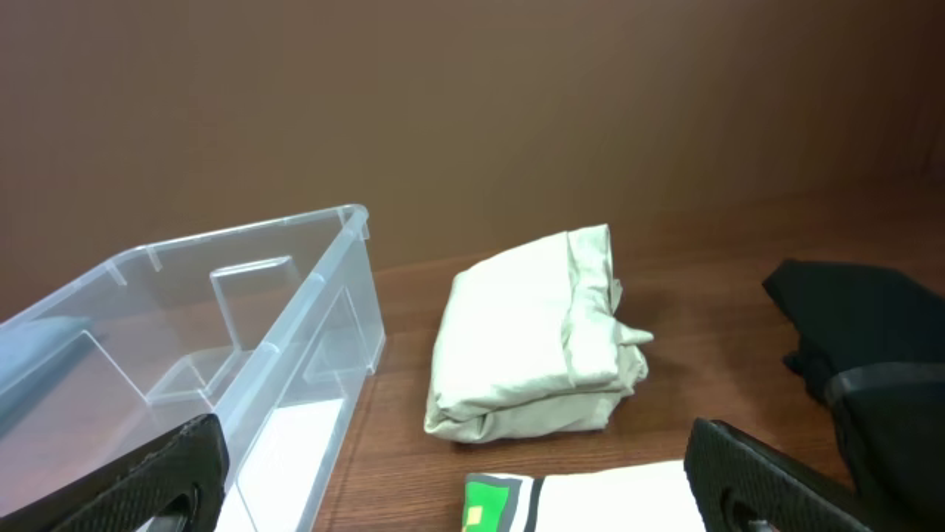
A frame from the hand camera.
the white fabric at pixel (539, 362) width (real) = 139 mm
the dark garment distance from viewpoint = 293 mm
measured depth of the white fabric at pixel (539, 362) = 308 mm
